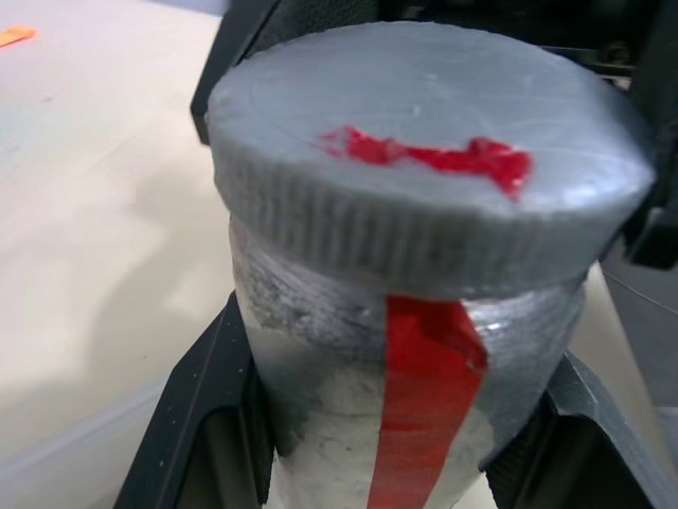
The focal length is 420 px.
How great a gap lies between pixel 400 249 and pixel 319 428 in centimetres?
3.0

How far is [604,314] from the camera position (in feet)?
0.841

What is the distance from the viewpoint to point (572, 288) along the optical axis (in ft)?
0.182

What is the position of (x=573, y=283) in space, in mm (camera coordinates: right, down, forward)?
(31, 4, 56)

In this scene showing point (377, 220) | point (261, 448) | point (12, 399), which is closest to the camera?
point (377, 220)

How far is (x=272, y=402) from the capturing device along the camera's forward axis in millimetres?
65

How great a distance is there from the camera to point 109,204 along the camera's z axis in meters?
0.276

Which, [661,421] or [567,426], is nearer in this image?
[567,426]

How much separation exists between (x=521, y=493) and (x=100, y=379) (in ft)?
0.620

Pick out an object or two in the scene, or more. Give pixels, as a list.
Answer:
- jar (408, 423)

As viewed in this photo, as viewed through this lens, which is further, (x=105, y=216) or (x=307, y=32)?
(x=105, y=216)

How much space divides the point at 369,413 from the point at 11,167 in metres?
0.345

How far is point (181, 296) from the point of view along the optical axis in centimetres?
23.0

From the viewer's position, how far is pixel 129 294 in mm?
227

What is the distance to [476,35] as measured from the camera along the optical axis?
0.063m

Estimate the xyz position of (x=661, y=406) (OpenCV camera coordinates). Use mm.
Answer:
(168, 79, 215)

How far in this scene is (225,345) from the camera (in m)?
0.068

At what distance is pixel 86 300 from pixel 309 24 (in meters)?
0.212
